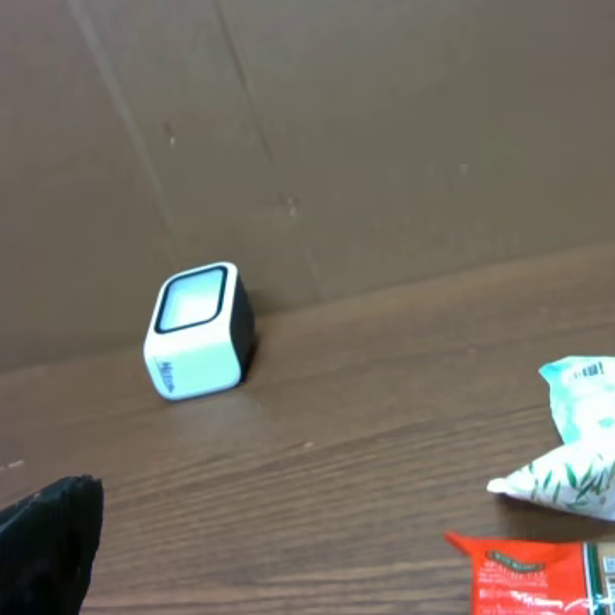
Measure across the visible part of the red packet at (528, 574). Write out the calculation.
Real span ≈ 4.7 cm
Opposite edges: (472, 574), (586, 574)
Span in pixels = 586 - 472 = 114 px
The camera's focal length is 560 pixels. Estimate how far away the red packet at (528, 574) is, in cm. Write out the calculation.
Distance from the camera = focal length * real span / span in pixels = 560 * 4.7 / 114 = 23.1 cm
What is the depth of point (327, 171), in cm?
60.3
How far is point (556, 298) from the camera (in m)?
0.516
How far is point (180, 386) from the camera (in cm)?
53.8
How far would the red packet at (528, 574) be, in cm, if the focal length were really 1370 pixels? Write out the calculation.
Distance from the camera = focal length * real span / span in pixels = 1370 * 4.7 / 114 = 56.5 cm
